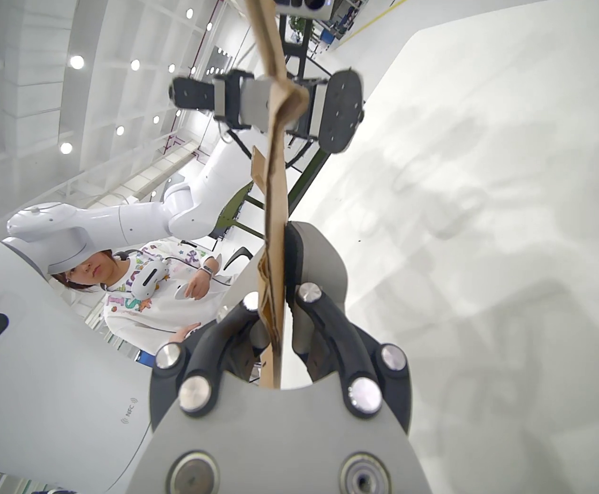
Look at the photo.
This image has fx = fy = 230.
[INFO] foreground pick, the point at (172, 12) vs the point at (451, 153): point at (451, 153)
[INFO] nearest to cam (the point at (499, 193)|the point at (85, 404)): point at (499, 193)
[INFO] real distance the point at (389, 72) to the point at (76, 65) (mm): 5322
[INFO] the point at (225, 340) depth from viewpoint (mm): 73
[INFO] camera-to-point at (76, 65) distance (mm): 3061
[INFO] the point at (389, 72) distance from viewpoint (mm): 449
